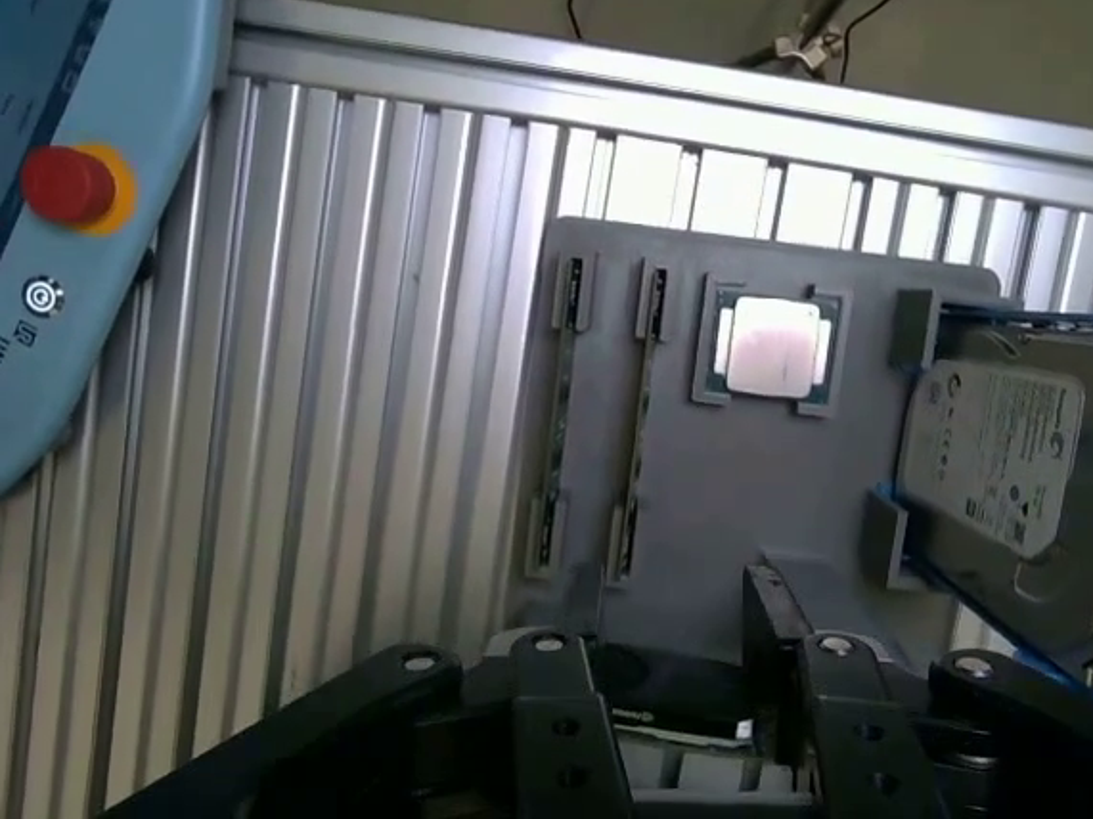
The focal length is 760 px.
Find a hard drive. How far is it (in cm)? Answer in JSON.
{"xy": [1053, 523], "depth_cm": 22.9}
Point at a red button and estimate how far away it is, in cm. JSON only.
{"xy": [66, 182], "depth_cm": 28.3}
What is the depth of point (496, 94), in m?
0.344
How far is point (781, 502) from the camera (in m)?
0.350
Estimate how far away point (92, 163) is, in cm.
28.8
